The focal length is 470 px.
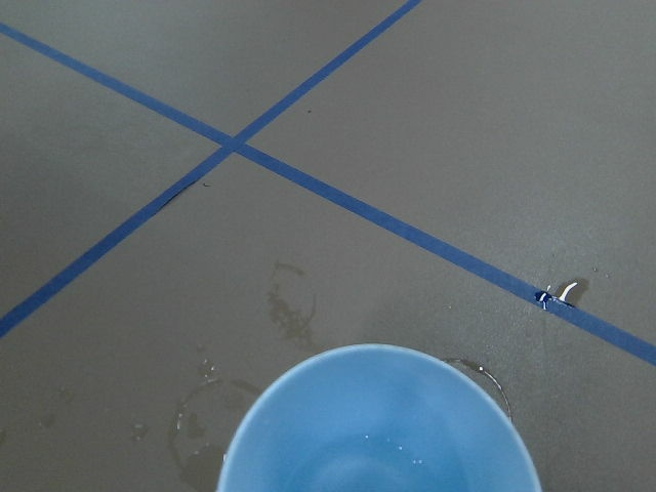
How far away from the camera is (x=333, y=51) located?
1.241 ft

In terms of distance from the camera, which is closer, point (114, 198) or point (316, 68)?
point (114, 198)

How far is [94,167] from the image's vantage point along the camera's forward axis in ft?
0.996

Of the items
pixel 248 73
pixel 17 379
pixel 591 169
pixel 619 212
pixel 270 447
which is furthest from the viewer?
pixel 248 73

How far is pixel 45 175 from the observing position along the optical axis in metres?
0.300

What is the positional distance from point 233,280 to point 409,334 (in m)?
0.095

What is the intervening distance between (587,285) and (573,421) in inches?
2.90

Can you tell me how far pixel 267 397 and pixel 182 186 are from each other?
19.5cm

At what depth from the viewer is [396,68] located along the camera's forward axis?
36.2 cm

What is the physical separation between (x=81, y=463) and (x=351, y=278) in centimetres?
14.5

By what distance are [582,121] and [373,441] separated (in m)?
0.265

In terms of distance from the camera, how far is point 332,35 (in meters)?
0.394

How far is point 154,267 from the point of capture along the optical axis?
255 millimetres

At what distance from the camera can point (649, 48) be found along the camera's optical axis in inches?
14.62

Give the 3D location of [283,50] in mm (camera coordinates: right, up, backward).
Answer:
(-36, 156, -381)

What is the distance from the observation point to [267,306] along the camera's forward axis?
0.781ft

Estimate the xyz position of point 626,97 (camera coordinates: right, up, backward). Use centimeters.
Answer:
(21.2, 10.4, -33.4)

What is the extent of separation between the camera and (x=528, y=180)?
28.7 centimetres

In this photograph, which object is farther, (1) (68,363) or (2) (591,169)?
(2) (591,169)

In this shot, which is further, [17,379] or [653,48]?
[653,48]

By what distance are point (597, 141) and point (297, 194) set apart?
0.649 feet

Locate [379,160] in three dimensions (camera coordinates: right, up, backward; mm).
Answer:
(33, 53, -301)

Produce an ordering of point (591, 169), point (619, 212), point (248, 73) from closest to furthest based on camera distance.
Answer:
point (619, 212), point (591, 169), point (248, 73)
